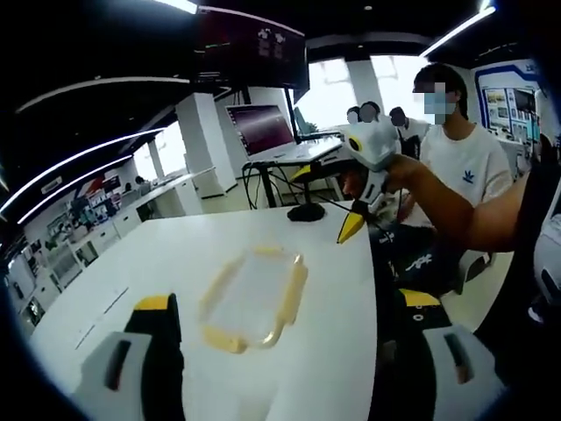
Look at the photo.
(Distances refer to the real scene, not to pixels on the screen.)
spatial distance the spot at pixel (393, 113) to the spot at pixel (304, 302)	2.505 metres.
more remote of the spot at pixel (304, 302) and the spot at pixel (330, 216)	The spot at pixel (330, 216).
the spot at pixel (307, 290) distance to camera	0.268 metres.
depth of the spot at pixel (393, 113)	1.847 metres.
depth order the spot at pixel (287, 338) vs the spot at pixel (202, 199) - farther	The spot at pixel (202, 199).
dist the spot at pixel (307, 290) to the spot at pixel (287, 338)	0.089 metres.
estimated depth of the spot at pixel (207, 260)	0.407 metres.
